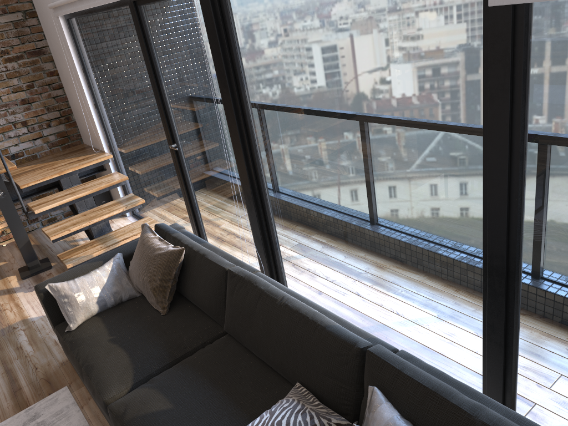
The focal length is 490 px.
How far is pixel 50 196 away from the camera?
4.62 meters

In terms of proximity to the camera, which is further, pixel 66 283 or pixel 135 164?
pixel 135 164

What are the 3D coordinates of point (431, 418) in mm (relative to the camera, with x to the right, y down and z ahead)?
(471, 630, 1566)

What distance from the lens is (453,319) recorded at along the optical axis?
2145 mm

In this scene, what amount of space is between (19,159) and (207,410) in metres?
4.20

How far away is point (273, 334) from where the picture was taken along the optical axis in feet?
7.24

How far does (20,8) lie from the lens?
15.9 ft

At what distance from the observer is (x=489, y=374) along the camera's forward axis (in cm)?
206

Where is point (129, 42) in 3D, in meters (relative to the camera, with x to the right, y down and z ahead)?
(-1.14, -1.31, 3.63)

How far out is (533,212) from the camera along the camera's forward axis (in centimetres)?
164

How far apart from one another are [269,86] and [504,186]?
132 centimetres

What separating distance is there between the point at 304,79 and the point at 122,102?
2501 millimetres

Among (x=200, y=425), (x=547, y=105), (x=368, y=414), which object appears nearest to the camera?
(x=547, y=105)

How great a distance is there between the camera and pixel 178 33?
3043 millimetres

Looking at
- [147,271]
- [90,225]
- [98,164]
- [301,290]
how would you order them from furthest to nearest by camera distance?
[98,164], [90,225], [301,290], [147,271]

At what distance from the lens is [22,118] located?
5107mm

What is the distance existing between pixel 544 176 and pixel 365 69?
80cm

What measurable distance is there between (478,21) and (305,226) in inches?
58.6

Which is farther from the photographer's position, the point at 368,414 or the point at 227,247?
the point at 227,247

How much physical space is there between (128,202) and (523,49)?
12.7 ft

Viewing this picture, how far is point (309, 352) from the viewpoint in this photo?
202 centimetres

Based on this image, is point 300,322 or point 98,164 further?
point 98,164

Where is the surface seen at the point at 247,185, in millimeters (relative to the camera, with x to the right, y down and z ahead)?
(-226, -214, 3011)
